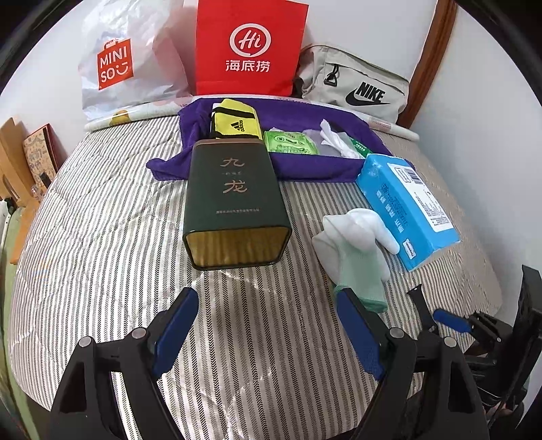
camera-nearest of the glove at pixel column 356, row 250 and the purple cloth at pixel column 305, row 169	glove
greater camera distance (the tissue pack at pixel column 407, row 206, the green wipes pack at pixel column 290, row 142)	green wipes pack
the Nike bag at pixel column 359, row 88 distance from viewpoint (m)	0.382
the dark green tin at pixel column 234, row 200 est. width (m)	0.076
